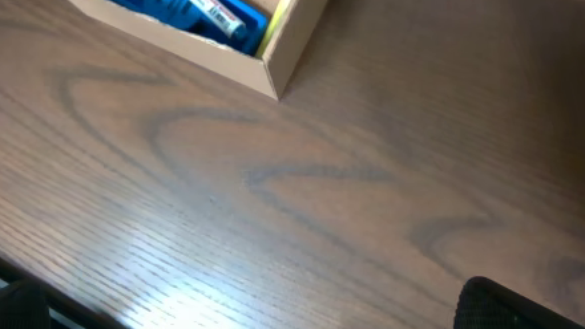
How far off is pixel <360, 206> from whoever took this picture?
13.5 inches.
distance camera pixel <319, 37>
14.0 inches.
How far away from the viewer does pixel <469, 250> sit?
13.3 inches.
